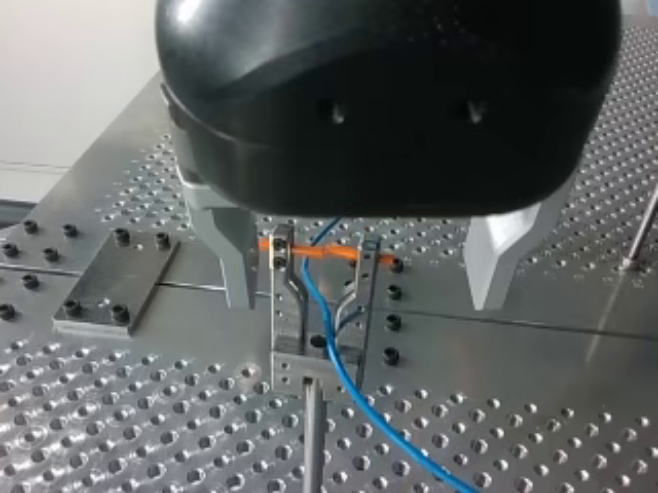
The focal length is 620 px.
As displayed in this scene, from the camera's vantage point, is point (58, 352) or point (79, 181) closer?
point (58, 352)

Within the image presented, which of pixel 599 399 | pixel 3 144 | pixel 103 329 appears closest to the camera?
pixel 599 399

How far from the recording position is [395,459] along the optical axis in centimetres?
31.6

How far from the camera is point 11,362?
0.359 metres

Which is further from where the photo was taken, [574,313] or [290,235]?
[574,313]

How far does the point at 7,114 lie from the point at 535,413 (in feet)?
5.888

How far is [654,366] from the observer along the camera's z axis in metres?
0.376

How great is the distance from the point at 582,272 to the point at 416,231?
0.122m

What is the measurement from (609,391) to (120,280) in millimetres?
311

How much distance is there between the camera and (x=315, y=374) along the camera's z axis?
21.1 cm

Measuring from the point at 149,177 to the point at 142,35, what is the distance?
118.0 cm

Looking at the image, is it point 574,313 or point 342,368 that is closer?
point 342,368

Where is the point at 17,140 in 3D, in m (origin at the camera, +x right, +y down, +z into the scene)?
(-0.897, -0.305, 1.800)

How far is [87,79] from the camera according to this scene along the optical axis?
1.659 meters

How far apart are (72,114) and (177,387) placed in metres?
1.573

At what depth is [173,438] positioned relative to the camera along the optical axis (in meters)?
0.324

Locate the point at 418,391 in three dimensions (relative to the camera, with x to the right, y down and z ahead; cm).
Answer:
(5.1, 8.3, 35.5)

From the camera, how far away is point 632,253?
1.484ft

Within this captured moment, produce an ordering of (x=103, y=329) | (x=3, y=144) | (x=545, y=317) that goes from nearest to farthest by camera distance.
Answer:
(x=103, y=329)
(x=545, y=317)
(x=3, y=144)

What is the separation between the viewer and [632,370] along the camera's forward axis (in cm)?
37.3

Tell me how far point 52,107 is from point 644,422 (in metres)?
1.731

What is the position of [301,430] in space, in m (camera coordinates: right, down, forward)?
(-0.015, 0.098, 0.328)

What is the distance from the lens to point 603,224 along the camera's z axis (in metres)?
0.497
